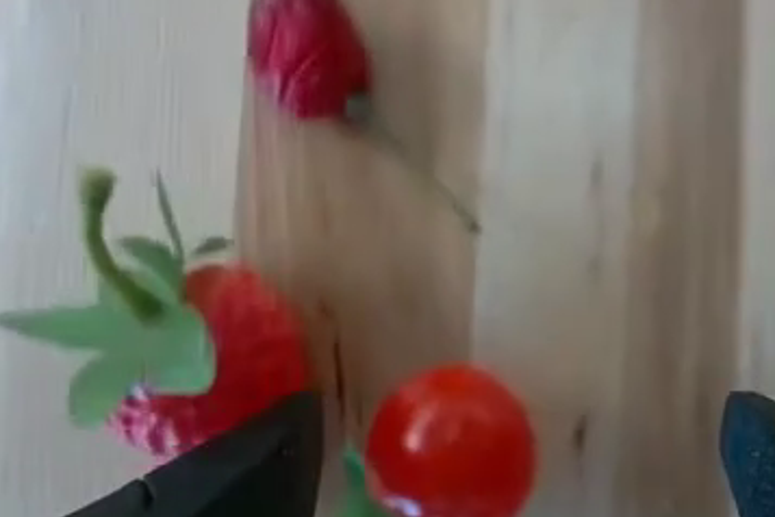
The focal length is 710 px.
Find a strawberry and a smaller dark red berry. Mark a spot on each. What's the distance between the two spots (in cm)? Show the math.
Strawberry: pixel (209, 361), depth ≈ 10.2 cm
Smaller dark red berry: pixel (307, 46), depth ≈ 11.1 cm
Offset in the image plane ≈ 5.0 cm
Depth offset = 11.1 - 10.2 = 0.9 cm
Total distance = √(offset in the image plane² + depth offset²) = √(5.0² + 0.9²) = 5.1 cm
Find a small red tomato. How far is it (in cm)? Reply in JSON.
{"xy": [450, 448], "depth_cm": 10.1}
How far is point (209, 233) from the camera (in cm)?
12.7
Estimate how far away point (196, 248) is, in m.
0.13
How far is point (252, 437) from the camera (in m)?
0.09
